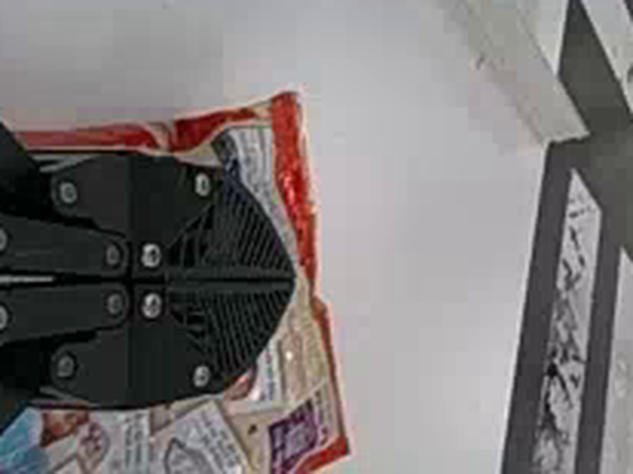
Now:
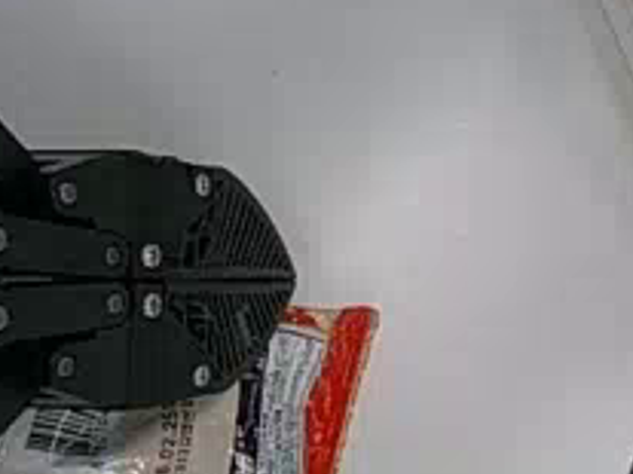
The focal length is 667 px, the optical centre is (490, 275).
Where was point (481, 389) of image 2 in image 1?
[386, 255]
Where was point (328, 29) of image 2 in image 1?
out of view
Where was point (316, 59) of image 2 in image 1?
out of view
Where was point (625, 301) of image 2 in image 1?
[487, 174]
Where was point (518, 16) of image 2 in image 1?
out of view
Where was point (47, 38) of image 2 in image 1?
out of view
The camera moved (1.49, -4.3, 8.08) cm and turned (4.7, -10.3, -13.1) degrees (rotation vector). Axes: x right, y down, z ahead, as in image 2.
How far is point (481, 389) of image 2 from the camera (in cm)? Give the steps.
In image 1: (386, 255)
Lens distortion: small
Corrected for the turn = (386, 255) rotated by (-4.7, 10.3, 13.1) degrees = (507, 300)
Parallax in y = 300 - 389 = -89 px
Pixels from centre = 300 - 275 = 25 px
Depth = (focal length * move down - pixels from centre * move ahead) / parallax = (667 * (-4.3) - 25 * 8.08) / (-89) = (-2868.1 - 202) / (-89) = -3070.1 / (-89) = 34.5 cm
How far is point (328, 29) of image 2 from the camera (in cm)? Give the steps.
In image 1: out of view, so can't triangulate
Estimated depth ≈ 24.8 cm
